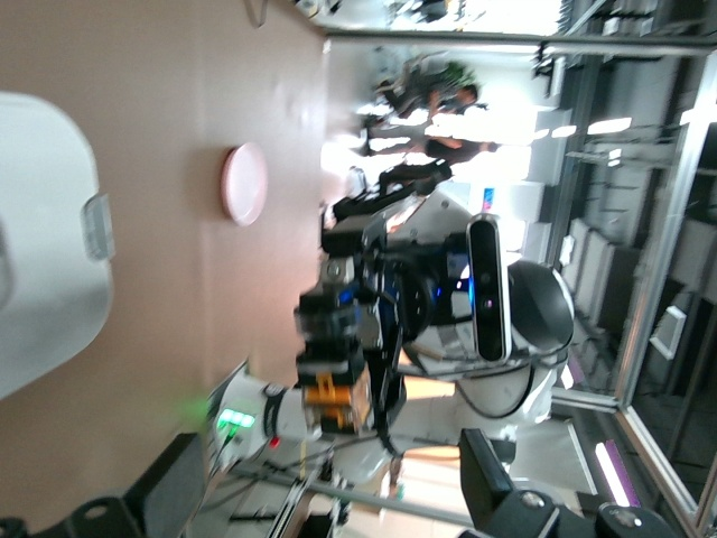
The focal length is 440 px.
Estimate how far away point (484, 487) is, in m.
0.12
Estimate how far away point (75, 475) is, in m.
0.65
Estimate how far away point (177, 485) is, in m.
0.13
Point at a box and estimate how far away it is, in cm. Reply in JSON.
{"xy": [45, 281], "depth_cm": 39.5}
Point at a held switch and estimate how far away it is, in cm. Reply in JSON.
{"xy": [334, 395], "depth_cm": 25.0}
